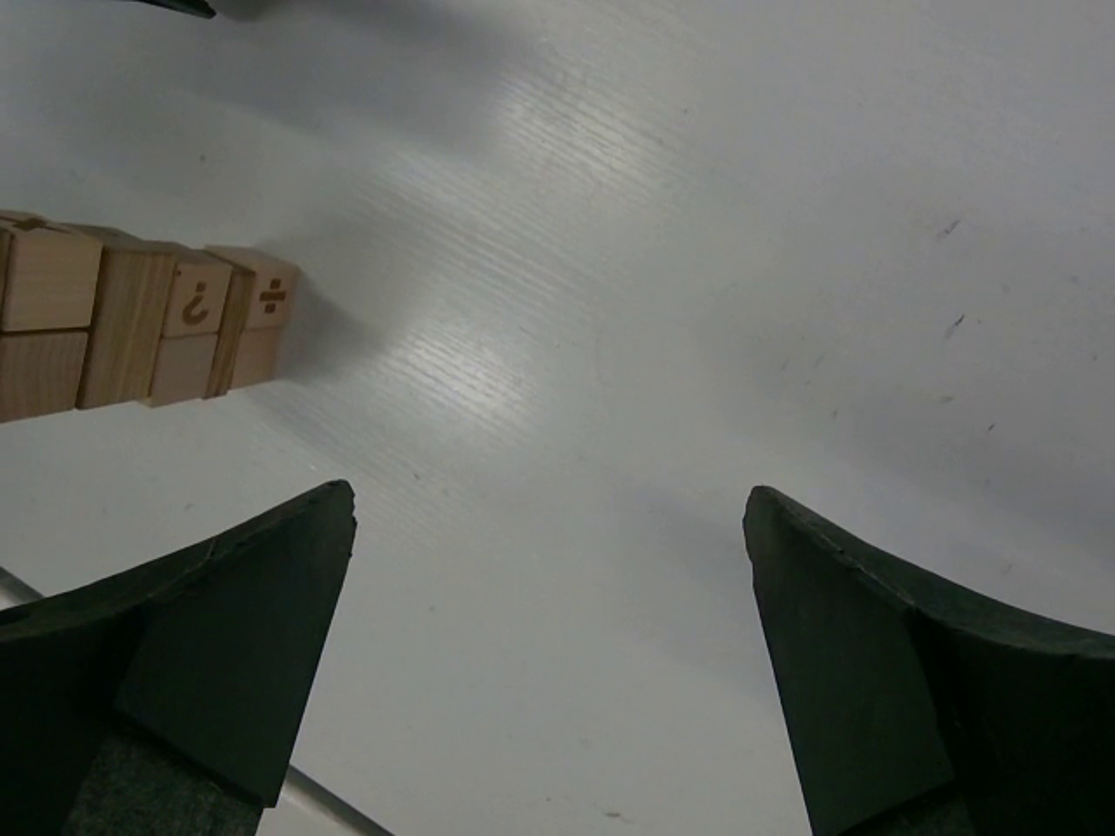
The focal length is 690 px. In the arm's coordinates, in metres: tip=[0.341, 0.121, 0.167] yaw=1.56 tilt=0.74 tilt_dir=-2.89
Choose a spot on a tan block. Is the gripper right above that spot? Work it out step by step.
Tan block: at (40, 364)
Where the gripper would land: (646, 398)
Offset right in the image ≈ -0.178 m
Offset up in the image ≈ 0.022 m
Image right, in the arm's axes = (cos(yaw), sin(yaw)) = (cos(1.56), sin(1.56)) = (0.011, 1.000)
Image up, in the arm's axes = (-sin(yaw), cos(yaw)) = (-1.000, 0.011)
Move = offset right × image right + offset up × image up = -0.178 × (0.011, 1.000) + 0.022 × (-1.000, 0.011) = (-0.024, -0.178) m
Goal = tip + move = (0.341, 0.121) + (-0.024, -0.178) = (0.317, -0.057) m
Distance to move = √((-0.024)² + (-0.178)²) = 0.180 m
Lined up (within 0.02 m)? 0.180 ≥ 0.02, so no
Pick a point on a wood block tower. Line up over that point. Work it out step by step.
Wood block tower: at (114, 317)
Where the gripper would land: (646, 398)
Offset right in the image ≈ -0.172 m
Offset up in the image ≈ 0.036 m
Image right, in the arm's axes = (cos(yaw), sin(yaw)) = (cos(1.56), sin(1.56)) = (0.011, 1.000)
Image up, in the arm's axes = (-sin(yaw), cos(yaw)) = (-1.000, 0.011)
Move = offset right × image right + offset up × image up = -0.172 × (0.011, 1.000) + 0.036 × (-1.000, 0.011) = (-0.038, -0.172) m
Goal = tip + move = (0.341, 0.121) + (-0.038, -0.172) = (0.303, -0.051) m
Distance to move = √((-0.038)² + (-0.172)²) = 0.176 m
Lined up before moving (within 0.02 m)? 0.176 ≥ 0.02, so no
